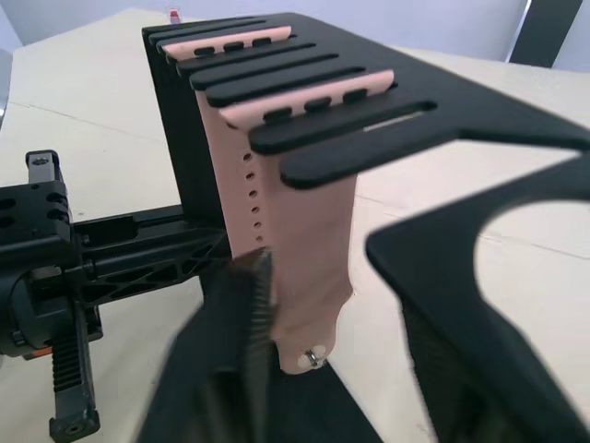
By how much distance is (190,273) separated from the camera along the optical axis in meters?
0.154

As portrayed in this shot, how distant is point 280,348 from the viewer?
0.134m

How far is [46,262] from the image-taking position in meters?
0.118

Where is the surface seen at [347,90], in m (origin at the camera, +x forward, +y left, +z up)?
(0.066, -0.010, 0.023)

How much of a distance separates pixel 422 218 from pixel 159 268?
0.108 m

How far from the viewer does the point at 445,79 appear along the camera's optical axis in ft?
0.218

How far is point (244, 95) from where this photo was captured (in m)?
0.068

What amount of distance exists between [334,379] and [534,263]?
0.179 metres

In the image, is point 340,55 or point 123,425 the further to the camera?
point 123,425

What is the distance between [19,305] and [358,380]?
0.565 ft

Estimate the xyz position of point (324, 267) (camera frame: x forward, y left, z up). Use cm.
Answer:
(12.0, -1.0, -1.5)

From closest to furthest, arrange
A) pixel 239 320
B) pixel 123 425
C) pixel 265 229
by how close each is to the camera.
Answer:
pixel 239 320, pixel 265 229, pixel 123 425

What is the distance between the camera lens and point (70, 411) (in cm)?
11.6

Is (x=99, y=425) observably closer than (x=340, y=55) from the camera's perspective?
No

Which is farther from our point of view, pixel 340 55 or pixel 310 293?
pixel 310 293

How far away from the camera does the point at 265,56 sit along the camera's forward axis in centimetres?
8.3

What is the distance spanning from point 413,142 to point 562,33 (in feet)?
2.594

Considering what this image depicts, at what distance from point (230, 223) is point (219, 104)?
0.045m

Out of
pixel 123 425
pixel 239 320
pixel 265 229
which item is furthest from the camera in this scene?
pixel 123 425

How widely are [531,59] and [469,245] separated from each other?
788 mm

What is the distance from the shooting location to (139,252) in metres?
0.142

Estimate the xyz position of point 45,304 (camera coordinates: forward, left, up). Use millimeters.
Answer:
(123, 84, -28)

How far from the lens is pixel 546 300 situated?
9.79 inches
